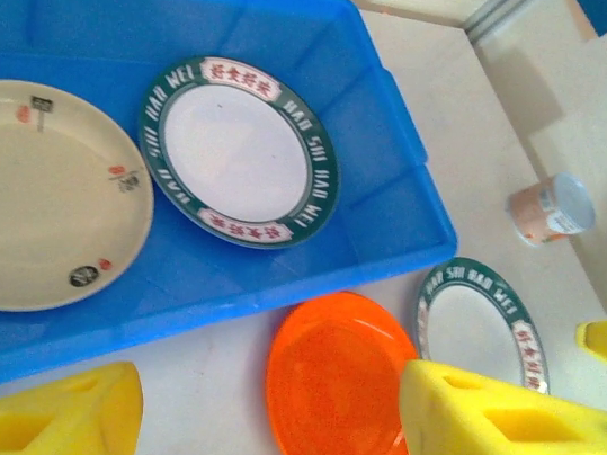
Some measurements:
Euclidean distance, fingertips → the blue plastic bin at pixel <88, 23> (centimeters)? Roughly is fine. Return JSON.
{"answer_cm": 31}
How far does the hand have to reach forward to get level with the orange plate at pixel <341, 351> (centimeters)? Roughly is fine. Return JSON.
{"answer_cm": 20}
How far left or right should I steer the arm to line up with the cream plate at pixel <28, 188> (centimeters)? Roughly is fine. Return JSON. Count right as positive.
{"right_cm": -15}
Sideways, where's the orange plate at pixel <341, 351> compared to the fingertips (centimeters)? Roughly is fine. Return JSON. Positive means right.
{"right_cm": 6}
